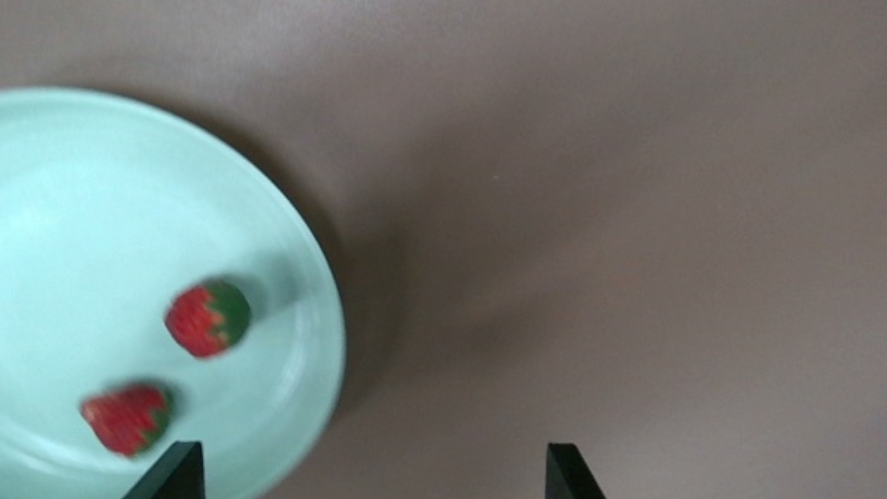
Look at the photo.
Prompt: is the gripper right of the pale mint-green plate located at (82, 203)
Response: Yes

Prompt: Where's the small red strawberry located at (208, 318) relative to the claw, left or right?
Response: Left

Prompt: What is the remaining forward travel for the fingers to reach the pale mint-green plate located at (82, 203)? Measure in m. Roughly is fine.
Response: 0.08 m

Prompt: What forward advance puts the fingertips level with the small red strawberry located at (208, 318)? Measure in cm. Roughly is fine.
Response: 7 cm

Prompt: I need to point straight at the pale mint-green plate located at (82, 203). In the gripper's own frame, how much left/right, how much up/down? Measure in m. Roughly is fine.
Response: Left: 0.12 m; up: 0.07 m

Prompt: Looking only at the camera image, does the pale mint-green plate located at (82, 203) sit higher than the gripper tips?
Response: Yes

